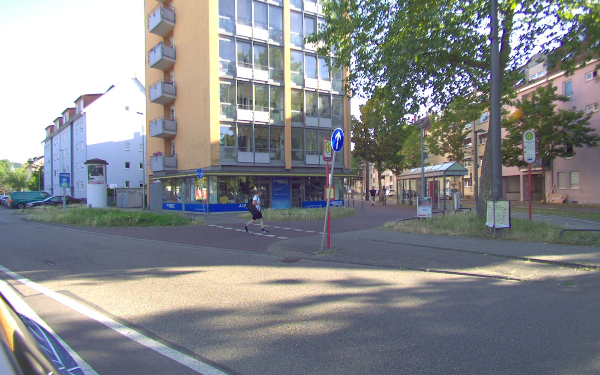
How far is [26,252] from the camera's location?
28.7ft

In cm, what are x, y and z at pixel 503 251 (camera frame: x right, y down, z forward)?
(524, 159, 786)

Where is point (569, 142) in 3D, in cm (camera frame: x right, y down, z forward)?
(2155, -339, 2455)

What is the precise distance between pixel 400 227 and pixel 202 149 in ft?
47.2

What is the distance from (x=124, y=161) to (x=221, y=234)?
40579 mm

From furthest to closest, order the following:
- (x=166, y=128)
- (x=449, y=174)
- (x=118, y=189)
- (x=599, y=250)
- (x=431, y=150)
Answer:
(x=431, y=150)
(x=118, y=189)
(x=166, y=128)
(x=449, y=174)
(x=599, y=250)

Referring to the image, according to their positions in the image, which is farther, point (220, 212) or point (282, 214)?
point (220, 212)

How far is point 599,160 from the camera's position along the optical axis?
25952 millimetres

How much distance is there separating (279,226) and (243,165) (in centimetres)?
719

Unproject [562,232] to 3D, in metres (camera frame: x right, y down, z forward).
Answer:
(8.70, 1.45, 10.14)

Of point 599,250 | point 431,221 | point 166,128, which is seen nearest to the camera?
point 599,250

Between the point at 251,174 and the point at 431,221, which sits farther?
the point at 251,174

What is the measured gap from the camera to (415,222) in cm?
1345

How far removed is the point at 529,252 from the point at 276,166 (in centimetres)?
1595

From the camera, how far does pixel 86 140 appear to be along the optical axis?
42380 mm

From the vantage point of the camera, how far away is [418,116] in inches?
586

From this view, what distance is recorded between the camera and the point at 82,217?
1791cm

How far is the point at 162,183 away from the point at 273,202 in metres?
9.80

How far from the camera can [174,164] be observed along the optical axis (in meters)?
24.0

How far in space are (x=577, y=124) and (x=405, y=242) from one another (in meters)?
25.1

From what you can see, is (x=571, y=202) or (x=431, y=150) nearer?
(x=571, y=202)

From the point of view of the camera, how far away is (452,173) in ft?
66.7

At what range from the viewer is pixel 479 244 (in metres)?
9.00
